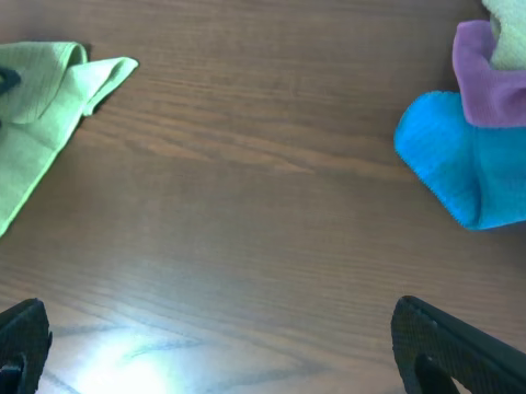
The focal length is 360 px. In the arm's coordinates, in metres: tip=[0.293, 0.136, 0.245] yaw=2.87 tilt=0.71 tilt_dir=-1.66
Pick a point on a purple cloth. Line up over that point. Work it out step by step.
Purple cloth: at (511, 99)
Spot straight below the gripper: (255, 303)
Error right in the picture ≈ 0.227 m
Error up in the picture ≈ 0.173 m
Picture right, in the arm's axes = (cos(yaw), sin(yaw)) = (cos(2.87), sin(2.87)) = (-0.963, 0.268)
Picture up, in the arm's axes = (-sin(yaw), cos(yaw)) = (-0.268, -0.963)
Move = error right * picture right + error up * picture up = 0.227 * (-0.963, 0.268) + 0.173 * (-0.268, -0.963) = (-0.265, -0.106) m
Target = tip + move = (0.293, 0.136) + (-0.265, -0.106) = (0.028, 0.030) m
Distance to move = sqrt((-0.265)^2 + (-0.106)^2) = 0.285 m
Already lined up (within 0.02 m)? 0.285 >= 0.02, so no
